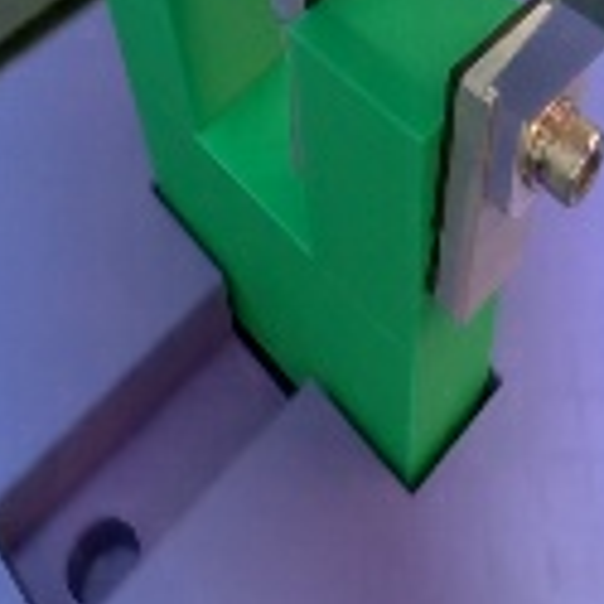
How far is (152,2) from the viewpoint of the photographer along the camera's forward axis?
0.17 m

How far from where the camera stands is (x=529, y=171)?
10.8 cm

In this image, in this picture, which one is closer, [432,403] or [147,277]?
[432,403]

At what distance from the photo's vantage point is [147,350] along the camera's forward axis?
199 mm

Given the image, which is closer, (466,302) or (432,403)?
(466,302)

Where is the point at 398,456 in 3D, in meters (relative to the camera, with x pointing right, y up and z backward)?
(0.023, -0.027, -0.174)

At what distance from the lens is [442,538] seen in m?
0.17

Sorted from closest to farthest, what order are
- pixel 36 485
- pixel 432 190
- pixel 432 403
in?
pixel 432 190 < pixel 432 403 < pixel 36 485

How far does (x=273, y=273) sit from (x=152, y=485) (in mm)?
58

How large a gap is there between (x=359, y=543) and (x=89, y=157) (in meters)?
0.12

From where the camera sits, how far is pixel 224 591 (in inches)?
6.61

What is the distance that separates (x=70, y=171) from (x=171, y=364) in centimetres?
5.7

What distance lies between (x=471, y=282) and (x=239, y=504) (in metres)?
0.08

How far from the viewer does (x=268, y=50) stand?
0.19 metres

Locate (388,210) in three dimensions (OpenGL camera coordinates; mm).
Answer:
(15, 11, -128)

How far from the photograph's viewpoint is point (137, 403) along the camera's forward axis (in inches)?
8.07

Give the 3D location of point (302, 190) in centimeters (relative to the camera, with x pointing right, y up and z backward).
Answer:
(0.0, 1.8, -17.1)

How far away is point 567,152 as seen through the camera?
0.344 feet

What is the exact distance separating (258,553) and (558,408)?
0.08 metres

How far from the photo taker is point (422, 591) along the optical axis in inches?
6.49

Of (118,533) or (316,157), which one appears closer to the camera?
(316,157)

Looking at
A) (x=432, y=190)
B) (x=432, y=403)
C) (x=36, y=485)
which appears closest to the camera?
(x=432, y=190)

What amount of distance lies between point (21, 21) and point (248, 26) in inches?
7.65
